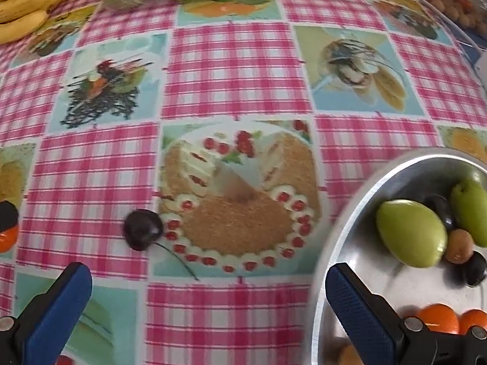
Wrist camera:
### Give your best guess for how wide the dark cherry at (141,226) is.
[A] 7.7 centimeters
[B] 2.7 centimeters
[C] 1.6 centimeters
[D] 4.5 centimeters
[B] 2.7 centimeters

